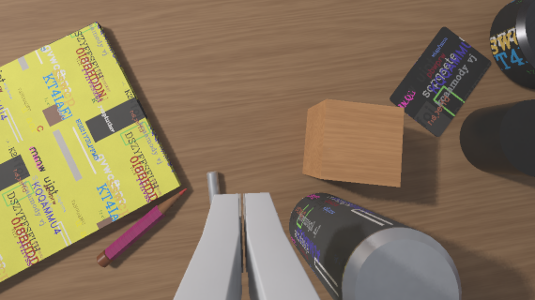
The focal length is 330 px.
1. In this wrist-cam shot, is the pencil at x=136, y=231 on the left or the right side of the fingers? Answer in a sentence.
Relative to my fingers, the pencil at x=136, y=231 is on my left.
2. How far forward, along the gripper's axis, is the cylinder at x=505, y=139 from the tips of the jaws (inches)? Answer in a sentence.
Measured along the approach axis, the fingertips are short of the cylinder at x=505, y=139 by 4.8 in.
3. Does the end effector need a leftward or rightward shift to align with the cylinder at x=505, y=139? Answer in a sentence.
Compared with the jaws, the cylinder at x=505, y=139 is off to the right.
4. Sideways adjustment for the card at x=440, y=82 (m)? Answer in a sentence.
For the fingers to line up with the card at x=440, y=82, the hand should shift 0.176 m right.
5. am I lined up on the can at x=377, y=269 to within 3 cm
No
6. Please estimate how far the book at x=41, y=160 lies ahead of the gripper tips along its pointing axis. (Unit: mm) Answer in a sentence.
Along where the gripper points, the separation between its tips and the book at x=41, y=160 is 137 mm.
